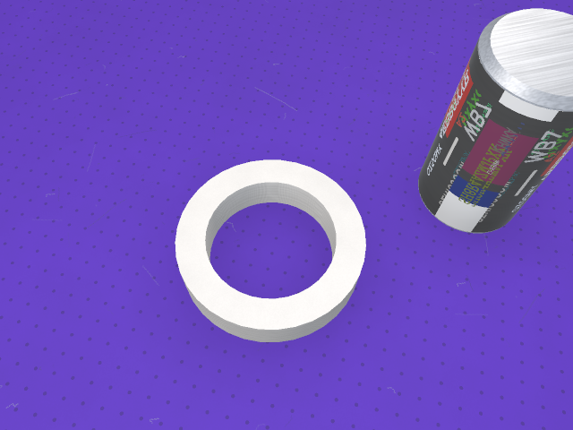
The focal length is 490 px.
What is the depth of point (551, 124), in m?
0.22
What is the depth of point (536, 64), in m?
0.22
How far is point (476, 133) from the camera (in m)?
0.25
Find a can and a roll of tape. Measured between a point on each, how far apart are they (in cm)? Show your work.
Can: at (503, 122), depth ~ 23.2 cm
Roll of tape: at (264, 189), depth ~ 31.1 cm
Gap in the image plane ~ 11.9 cm
Depth gap = 31.1 - 23.2 = 7.9 cm
Straight-line distance = sqrt(gap in the image plane**2 + depth gap**2) = sqrt(11.9**2 + 7.9**2) = 14.3 cm
